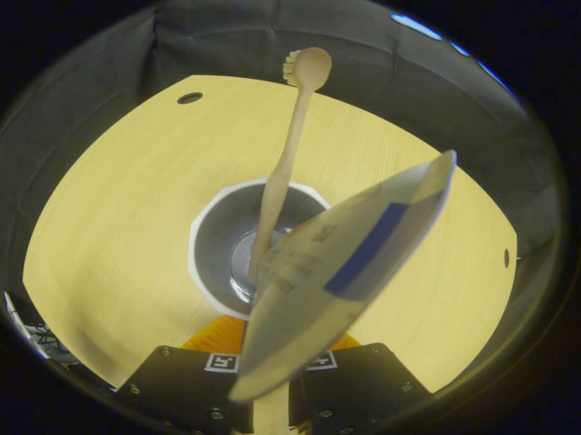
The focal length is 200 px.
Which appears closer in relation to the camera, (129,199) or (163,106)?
(129,199)

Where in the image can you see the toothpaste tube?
(341, 265)

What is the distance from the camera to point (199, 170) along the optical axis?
0.22m

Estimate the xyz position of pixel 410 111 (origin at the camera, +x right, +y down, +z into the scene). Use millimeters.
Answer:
(469, -451, 517)

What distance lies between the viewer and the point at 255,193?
0.11 m

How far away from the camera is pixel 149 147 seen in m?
0.23

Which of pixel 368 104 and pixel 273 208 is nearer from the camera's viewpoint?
pixel 273 208

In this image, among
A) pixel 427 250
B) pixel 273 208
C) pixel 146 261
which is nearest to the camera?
pixel 273 208

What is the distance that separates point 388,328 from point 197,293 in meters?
0.22

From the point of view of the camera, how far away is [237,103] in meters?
0.28

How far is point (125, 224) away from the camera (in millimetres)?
181

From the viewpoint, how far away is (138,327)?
137mm

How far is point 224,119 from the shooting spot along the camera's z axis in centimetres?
26.3

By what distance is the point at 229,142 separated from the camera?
244 millimetres

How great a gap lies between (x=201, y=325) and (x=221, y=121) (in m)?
0.32

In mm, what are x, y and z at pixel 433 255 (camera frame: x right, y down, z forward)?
(205, 57, 214)

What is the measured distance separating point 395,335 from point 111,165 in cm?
50.9

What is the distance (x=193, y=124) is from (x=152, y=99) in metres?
0.22
